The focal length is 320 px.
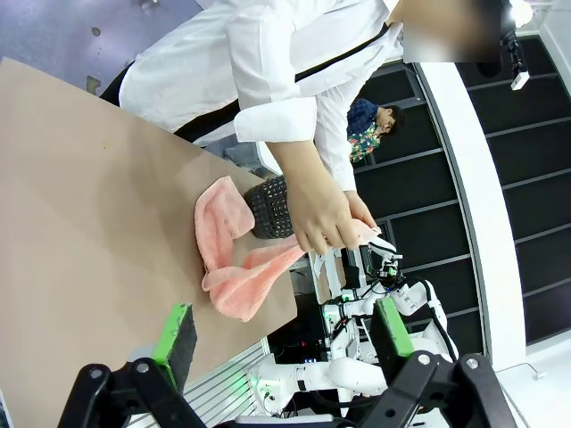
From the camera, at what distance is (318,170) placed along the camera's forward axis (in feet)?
1.682

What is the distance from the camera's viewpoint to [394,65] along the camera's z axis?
3.599 metres

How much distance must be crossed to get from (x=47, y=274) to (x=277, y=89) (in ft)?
1.512

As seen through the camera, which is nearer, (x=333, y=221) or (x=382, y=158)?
(x=333, y=221)

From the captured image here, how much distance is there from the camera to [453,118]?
3326mm

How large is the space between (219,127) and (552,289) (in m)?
4.088

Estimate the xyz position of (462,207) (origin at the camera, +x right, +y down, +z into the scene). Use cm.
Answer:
(205.0, -13.5, 333.1)

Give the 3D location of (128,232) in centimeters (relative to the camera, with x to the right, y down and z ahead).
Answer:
(-29.7, 2.5, 56.7)

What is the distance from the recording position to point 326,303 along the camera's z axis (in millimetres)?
2280

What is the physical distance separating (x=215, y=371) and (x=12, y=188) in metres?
0.799

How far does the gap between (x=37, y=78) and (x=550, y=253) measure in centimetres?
440.6

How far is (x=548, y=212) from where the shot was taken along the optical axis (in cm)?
291.8

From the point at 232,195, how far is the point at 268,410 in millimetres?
824

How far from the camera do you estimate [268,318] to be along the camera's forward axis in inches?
41.92

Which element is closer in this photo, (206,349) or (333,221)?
(333,221)

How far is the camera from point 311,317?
2202 mm

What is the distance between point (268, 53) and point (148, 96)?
0.358m

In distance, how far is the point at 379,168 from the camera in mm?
3693

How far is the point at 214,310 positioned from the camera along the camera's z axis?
77.9 cm

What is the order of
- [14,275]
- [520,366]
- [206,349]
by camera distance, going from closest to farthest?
1. [14,275]
2. [206,349]
3. [520,366]

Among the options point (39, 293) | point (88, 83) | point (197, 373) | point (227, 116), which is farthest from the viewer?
point (88, 83)

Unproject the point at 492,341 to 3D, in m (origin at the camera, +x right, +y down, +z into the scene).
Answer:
(2.456, 1.436, 3.058)

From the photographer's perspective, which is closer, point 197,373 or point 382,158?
point 197,373
